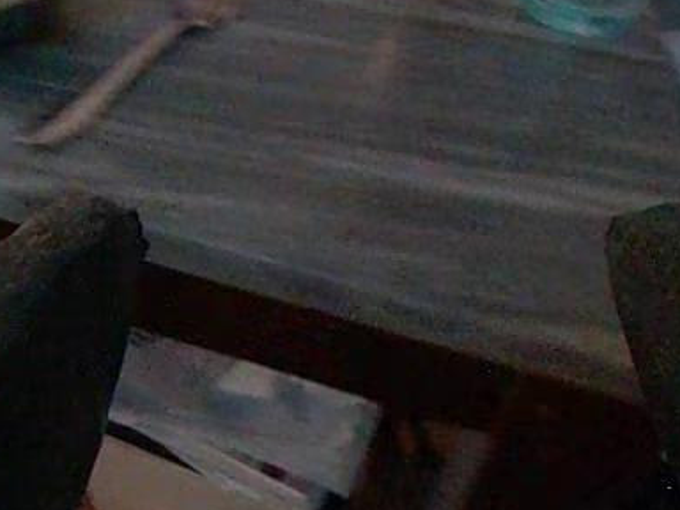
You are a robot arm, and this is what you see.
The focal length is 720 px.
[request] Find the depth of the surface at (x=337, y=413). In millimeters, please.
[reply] 715 mm
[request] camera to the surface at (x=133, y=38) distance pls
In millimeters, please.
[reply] 301 mm
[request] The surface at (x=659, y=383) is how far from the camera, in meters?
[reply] 0.09 m
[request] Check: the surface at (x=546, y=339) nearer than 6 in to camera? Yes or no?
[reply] no
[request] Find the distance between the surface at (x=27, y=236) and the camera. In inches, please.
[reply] 3 in
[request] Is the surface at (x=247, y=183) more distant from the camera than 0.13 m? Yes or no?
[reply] yes
